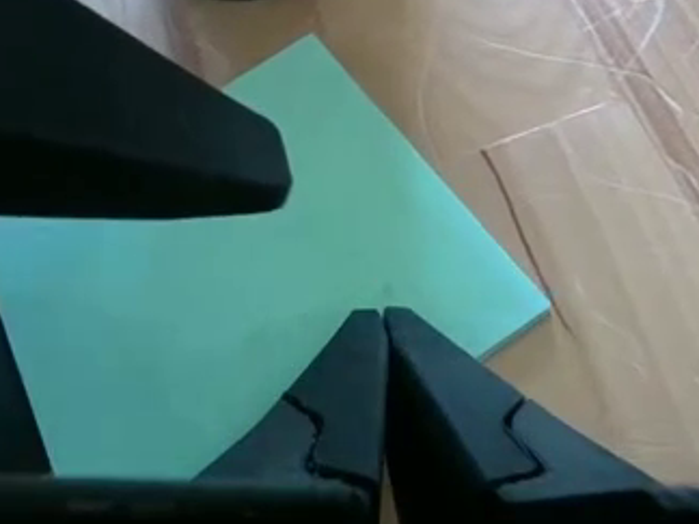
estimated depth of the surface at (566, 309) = 4.4 inches
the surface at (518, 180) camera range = 4.9 inches
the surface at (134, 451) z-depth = 4.5 inches
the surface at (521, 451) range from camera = 2.6 inches
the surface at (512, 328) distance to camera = 4.4 inches
